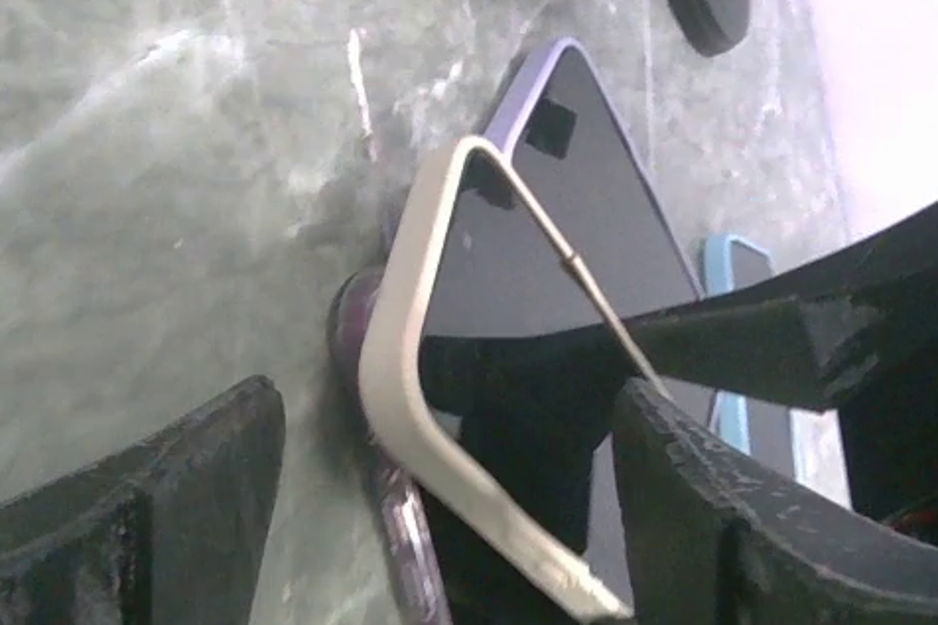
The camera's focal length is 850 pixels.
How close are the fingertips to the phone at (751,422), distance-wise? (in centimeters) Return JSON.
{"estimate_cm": 25}
